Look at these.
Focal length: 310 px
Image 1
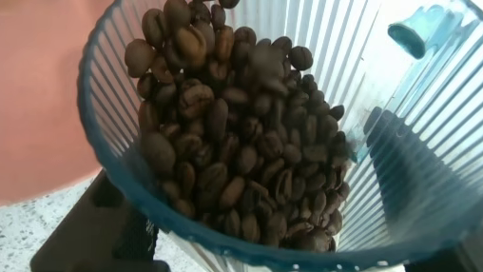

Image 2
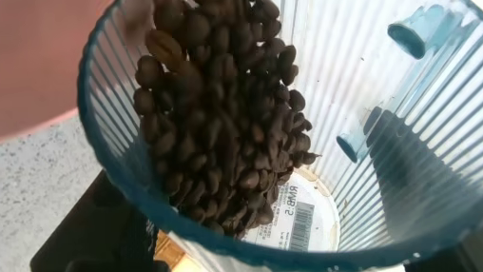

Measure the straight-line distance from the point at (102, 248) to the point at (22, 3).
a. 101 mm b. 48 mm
a
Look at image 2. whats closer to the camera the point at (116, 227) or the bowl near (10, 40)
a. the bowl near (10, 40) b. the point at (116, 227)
b
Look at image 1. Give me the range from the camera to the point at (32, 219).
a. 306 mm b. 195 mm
b
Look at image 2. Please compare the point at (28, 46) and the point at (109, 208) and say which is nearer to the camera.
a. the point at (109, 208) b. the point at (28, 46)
a
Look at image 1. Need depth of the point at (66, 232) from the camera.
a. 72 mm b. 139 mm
a
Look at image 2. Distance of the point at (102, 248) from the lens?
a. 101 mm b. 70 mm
b
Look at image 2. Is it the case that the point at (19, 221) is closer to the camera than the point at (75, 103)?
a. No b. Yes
a
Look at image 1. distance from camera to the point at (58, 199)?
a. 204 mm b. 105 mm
a
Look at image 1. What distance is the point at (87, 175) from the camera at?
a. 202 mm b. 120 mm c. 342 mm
b
